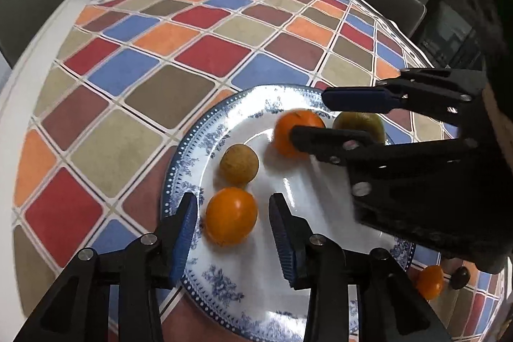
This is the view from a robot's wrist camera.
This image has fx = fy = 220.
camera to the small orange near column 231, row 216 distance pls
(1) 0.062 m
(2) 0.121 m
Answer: 2
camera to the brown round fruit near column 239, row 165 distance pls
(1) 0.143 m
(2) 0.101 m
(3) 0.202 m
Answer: 1
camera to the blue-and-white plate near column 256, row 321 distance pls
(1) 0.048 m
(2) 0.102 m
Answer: 2
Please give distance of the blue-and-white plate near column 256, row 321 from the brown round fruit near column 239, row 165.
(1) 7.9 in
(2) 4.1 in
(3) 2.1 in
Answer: 2
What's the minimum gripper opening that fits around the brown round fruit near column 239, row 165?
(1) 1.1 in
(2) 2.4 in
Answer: 1
